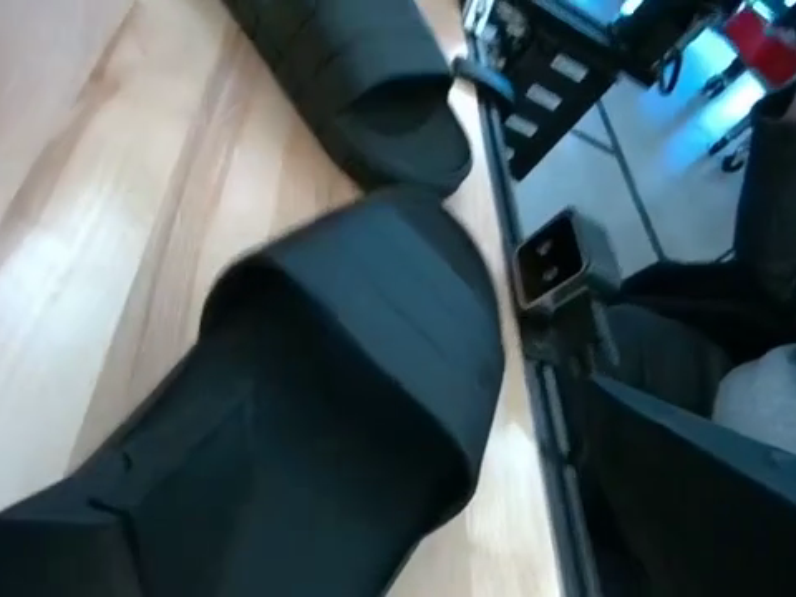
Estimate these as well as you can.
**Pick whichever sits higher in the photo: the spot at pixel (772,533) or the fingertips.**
the fingertips

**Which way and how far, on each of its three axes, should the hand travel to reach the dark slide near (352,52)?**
left 2.2 cm / up 8.5 cm / forward 22.5 cm

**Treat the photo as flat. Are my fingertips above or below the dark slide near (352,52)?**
below

